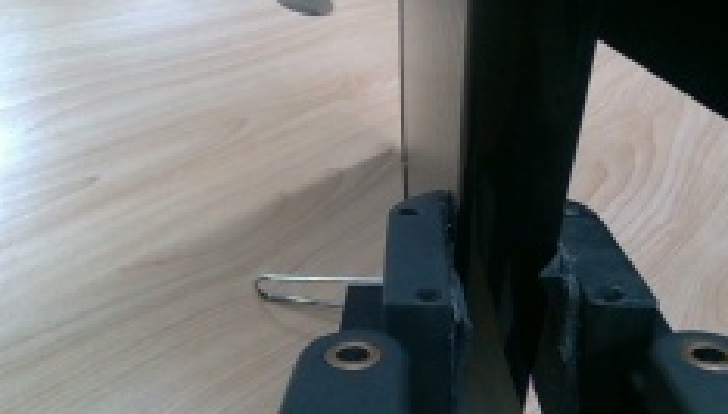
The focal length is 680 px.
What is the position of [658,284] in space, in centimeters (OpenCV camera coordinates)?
(18.0, 4.7, 39.6)

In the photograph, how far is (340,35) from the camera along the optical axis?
0.521m

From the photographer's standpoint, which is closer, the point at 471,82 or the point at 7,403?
the point at 471,82

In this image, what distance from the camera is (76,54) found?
420 mm

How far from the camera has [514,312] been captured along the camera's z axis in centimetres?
8.8

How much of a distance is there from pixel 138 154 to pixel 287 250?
98mm

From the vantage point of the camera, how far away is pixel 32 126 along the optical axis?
36.5cm

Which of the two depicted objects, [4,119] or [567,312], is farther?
[4,119]

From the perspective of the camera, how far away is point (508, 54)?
7.2 cm

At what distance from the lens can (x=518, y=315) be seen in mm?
88

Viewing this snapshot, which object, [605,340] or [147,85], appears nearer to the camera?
[605,340]

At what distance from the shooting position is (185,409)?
0.875 ft

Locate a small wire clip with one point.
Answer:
[306,287]

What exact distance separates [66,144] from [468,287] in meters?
0.319

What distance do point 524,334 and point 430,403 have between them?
0.018 meters

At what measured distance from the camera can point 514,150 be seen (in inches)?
3.05

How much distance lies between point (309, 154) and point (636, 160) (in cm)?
25.7

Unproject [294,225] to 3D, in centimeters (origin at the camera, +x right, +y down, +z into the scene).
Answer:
(-3.5, 1.0, 35.7)
